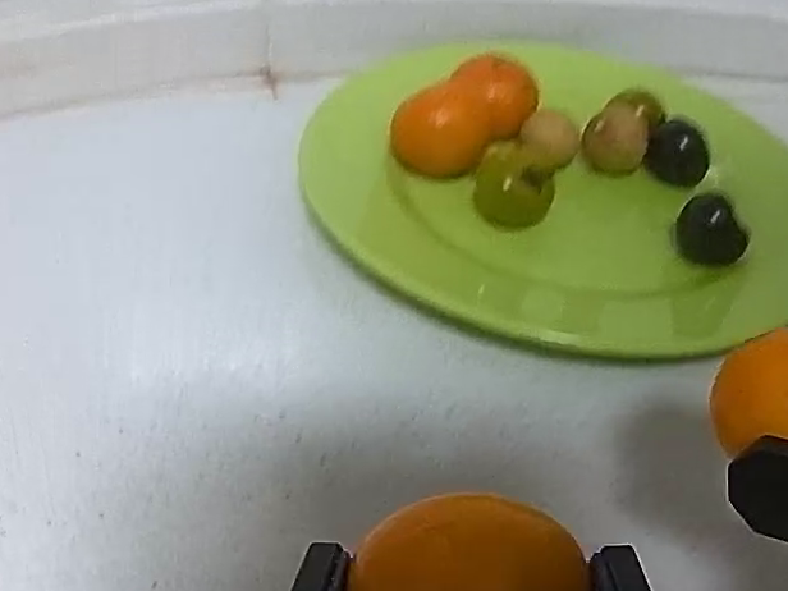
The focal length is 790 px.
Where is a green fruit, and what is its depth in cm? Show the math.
Location: (511, 188)
Edge pixels: (514, 146), (514, 228)
Apparent span = 228 - 146 = 82 px
Physical span ≈ 3.0 cm
Distance from the camera = focal length · physical span / apparent span = 790 · 3.0 / 82 = 28.9 cm
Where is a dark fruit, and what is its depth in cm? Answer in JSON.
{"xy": [709, 234], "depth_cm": 27.4}
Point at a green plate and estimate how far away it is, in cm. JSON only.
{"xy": [595, 280], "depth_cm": 27.6}
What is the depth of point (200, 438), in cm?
21.6
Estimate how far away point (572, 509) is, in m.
0.21
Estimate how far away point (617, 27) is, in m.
0.40
